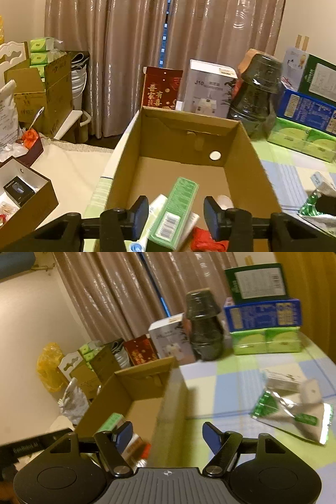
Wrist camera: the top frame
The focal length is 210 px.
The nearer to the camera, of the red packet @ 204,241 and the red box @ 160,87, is the red packet.
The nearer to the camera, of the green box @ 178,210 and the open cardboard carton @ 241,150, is the green box.
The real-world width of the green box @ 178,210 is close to 3.2 cm.
